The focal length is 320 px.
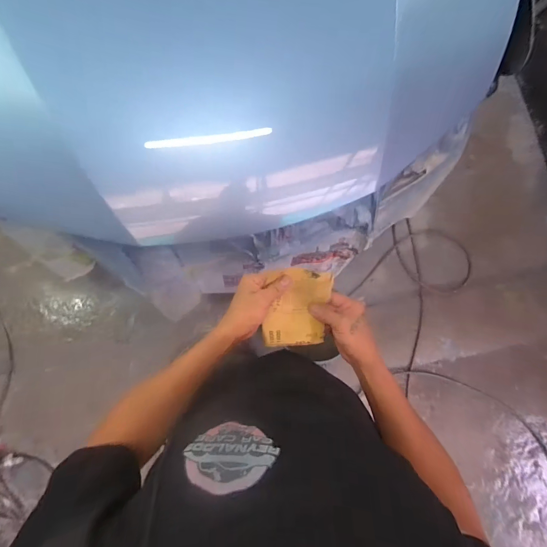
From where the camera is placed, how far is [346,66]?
82.1cm

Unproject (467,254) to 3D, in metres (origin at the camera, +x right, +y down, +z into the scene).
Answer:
(0.883, -0.085, 1.463)

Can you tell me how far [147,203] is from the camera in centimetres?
96.2

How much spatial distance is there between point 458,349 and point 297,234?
107.2cm

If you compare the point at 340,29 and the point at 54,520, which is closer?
the point at 54,520

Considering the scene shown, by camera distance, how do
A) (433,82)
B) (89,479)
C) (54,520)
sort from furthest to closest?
(433,82)
(89,479)
(54,520)

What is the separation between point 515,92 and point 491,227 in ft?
2.09

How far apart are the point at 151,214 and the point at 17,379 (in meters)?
1.01

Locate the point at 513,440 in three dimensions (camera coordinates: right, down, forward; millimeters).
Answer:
(1009, 702, 1345)

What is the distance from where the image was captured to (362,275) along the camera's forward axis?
4.864 ft

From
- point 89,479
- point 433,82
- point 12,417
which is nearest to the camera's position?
point 89,479

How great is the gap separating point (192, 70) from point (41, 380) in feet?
4.44

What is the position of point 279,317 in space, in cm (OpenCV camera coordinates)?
(1.0, 7.4, 53.7)

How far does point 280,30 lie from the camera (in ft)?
2.67

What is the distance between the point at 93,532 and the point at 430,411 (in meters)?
1.50

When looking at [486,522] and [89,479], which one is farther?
[486,522]

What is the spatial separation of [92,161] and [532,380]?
1.89m

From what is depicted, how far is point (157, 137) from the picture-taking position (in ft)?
2.99

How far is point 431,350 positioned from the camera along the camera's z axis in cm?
144.2

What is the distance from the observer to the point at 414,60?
0.74 m

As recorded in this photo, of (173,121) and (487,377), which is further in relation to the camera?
(487,377)

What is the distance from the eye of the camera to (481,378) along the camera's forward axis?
141.7 centimetres

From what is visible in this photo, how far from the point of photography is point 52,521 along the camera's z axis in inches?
10.30
